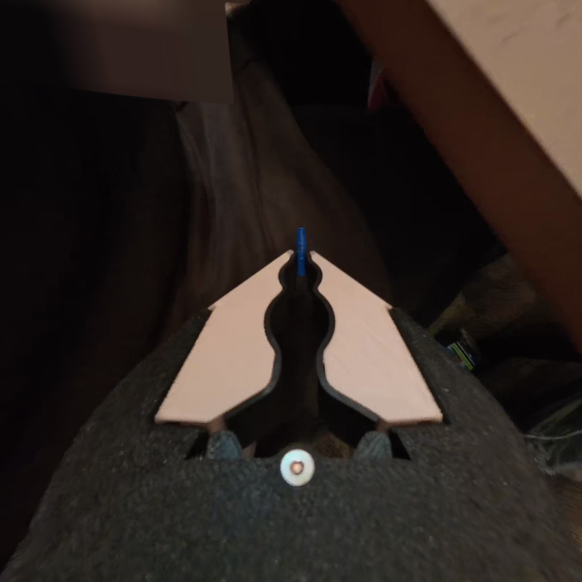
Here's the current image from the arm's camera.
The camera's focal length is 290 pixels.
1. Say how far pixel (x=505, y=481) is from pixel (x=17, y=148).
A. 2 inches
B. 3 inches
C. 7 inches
C
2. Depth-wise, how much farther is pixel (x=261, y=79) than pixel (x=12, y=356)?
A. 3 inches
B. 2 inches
A
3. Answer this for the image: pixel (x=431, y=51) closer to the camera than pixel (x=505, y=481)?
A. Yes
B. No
B
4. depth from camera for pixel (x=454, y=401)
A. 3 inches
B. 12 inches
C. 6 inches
A
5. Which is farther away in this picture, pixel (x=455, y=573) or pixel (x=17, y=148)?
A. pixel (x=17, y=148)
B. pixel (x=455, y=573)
A
